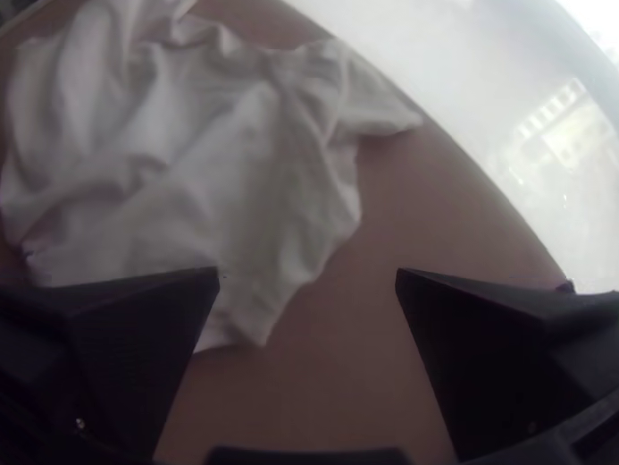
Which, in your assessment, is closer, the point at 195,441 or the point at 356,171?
the point at 195,441

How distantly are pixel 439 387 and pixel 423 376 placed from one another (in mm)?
215

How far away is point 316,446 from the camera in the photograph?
0.224m

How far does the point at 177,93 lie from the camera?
0.910 feet

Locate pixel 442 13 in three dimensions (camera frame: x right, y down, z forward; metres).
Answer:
(0.200, -0.316, 0.336)

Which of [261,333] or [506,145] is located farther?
[506,145]

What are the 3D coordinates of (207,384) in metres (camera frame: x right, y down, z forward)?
(-0.084, 0.128, 0.224)

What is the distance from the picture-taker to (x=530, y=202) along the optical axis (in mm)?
343

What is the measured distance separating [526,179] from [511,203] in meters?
0.066

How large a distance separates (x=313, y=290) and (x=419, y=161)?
184mm

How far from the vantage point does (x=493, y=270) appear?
0.990ft

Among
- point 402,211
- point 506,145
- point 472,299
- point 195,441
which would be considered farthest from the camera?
point 506,145

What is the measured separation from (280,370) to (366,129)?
256 mm

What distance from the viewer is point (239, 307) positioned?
0.247m

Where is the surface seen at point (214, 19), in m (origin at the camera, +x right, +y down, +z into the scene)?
(-0.132, -0.286, 0.330)

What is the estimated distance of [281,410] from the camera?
229 millimetres

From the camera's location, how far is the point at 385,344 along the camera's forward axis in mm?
260

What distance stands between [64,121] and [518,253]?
52.9 cm

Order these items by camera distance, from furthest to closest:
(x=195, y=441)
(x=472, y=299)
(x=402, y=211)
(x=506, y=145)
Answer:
(x=506, y=145) > (x=402, y=211) > (x=195, y=441) > (x=472, y=299)

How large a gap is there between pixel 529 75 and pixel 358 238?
13.43 inches

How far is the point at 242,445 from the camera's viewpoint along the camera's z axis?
214 millimetres

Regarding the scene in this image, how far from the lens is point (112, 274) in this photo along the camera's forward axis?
0.212 m

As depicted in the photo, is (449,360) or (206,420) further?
(206,420)
